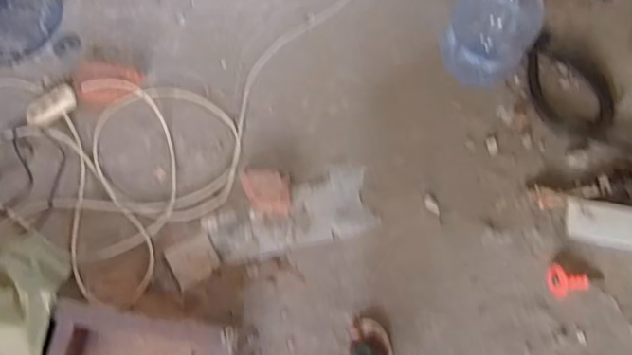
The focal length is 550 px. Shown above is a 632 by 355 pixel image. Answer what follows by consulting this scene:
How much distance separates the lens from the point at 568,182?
5.369 feet

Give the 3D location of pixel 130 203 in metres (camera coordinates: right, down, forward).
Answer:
(-0.530, 0.071, 1.582)

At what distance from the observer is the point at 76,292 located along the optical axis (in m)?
1.488

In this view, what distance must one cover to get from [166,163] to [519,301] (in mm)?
1066

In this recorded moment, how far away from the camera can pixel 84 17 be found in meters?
1.740

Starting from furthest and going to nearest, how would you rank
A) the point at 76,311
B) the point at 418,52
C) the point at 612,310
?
the point at 418,52 → the point at 612,310 → the point at 76,311

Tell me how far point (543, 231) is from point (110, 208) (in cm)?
122.9

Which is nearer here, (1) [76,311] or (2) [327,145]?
(1) [76,311]

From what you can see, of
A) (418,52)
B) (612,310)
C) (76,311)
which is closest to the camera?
(76,311)

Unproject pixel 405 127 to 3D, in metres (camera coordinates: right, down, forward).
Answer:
(0.268, -0.153, 1.666)

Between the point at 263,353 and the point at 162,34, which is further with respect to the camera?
the point at 162,34

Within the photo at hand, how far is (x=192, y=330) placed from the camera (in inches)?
54.69

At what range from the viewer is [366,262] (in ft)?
5.192

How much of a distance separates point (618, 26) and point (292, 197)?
1218 millimetres

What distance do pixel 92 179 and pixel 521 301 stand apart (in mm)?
1249

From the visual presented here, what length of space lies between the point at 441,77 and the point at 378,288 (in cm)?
66.7

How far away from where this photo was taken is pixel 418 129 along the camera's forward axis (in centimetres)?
166.6

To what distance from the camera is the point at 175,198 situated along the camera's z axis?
1587 millimetres

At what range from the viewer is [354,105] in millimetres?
1689

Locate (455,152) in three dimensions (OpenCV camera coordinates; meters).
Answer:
(0.417, -0.076, 1.663)

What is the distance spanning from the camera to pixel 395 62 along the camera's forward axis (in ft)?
5.586

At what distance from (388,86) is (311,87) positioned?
0.786ft

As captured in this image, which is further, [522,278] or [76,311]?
[522,278]
